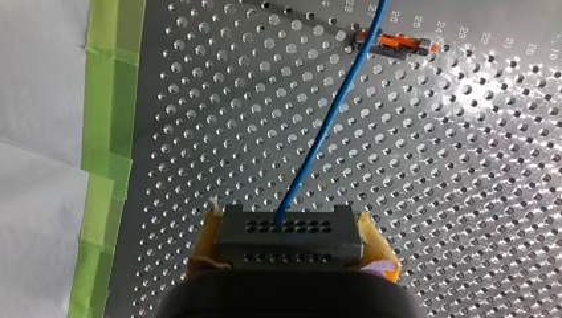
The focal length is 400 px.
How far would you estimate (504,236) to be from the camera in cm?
39.8

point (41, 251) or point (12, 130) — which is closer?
point (12, 130)

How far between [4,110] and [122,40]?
0.484 ft

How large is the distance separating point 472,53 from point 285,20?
16.5 centimetres

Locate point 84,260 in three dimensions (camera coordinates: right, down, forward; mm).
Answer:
(-219, 99, 443)

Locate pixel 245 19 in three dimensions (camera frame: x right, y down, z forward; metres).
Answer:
(-0.032, -0.133, 0.352)

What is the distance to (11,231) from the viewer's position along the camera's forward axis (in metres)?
0.45

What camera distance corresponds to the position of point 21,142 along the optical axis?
0.41 m

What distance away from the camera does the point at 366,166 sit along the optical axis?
0.39 meters

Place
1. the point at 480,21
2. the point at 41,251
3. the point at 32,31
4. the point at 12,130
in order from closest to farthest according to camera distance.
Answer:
the point at 480,21 → the point at 32,31 → the point at 12,130 → the point at 41,251

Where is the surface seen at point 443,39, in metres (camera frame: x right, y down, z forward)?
(0.138, -0.113, 0.346)

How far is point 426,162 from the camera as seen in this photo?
1.251ft

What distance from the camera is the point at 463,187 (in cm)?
38.9

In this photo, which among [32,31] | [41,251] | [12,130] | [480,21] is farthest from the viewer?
[41,251]

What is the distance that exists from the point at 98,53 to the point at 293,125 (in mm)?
192

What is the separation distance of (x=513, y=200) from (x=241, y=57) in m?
0.29

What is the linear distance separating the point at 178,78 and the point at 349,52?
159mm

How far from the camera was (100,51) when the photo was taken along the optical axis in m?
0.37

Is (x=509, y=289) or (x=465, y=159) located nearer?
(x=465, y=159)

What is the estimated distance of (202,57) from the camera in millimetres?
365

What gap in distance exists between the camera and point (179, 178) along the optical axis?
1.324ft

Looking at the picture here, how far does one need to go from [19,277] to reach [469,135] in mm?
514

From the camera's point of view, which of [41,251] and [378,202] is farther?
[41,251]
